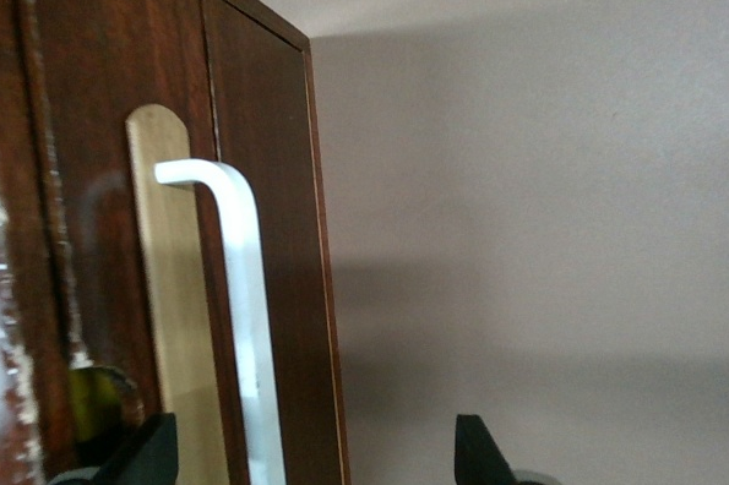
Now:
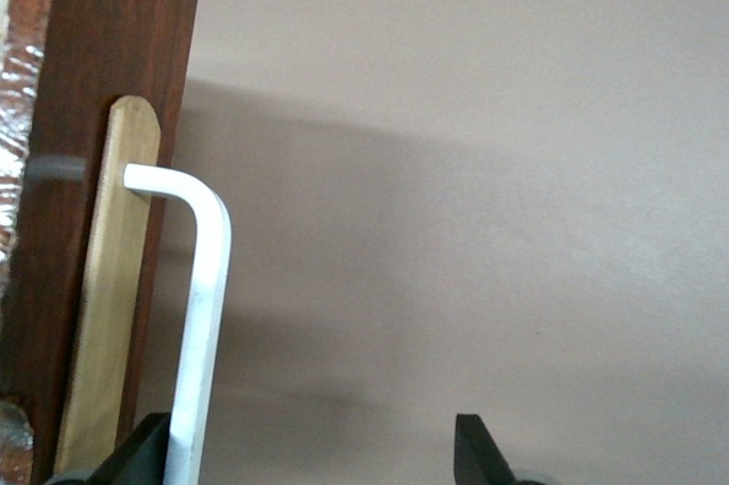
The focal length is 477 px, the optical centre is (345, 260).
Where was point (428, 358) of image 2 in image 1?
[700, 262]
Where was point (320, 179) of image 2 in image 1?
[530, 95]
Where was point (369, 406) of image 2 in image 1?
[635, 324]
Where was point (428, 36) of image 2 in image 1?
out of view
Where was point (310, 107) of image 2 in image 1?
[502, 18]
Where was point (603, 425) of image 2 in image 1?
out of view
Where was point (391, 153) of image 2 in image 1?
[610, 41]
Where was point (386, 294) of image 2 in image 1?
[634, 202]
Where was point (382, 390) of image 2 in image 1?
[648, 305]
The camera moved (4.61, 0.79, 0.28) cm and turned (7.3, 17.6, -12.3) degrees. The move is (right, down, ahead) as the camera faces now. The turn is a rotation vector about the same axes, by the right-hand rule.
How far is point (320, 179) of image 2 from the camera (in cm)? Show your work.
Match in image 1: (530, 95)
Lens distortion: small
Without the rotation = (530, 95) rotated by (-7.3, -17.6, 12.3) degrees = (394, 193)
Parallax in x = 394 − 320 = 74 px
Pixels from centre = 394 − 345 = 49 px
Depth = (focal length × move right − pixels from centre × move ahead) / parallax = (477 × 4.61 − 49 × 0.28) / 74 = (2198.97 − 13.72) / 74 = 2185.25 / 74 = 29.5 cm
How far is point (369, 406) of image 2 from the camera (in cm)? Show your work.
Match in image 1: (635, 324)
Lens distortion: small
Without the rotation = (635, 324) rotated by (-7.3, -17.6, 12.3) degrees = (444, 417)
Parallax in x = 444 − 369 = 75 px
Pixels from centre = 444 − 345 = 99 px
Depth = (focal length × move right − pixels from centre × move ahead) / parallax = (477 × 4.61 − 99 × 0.28) / 75 = (2198.97 − 27.72) / 75 = 2171.25 / 75 = 28.9 cm
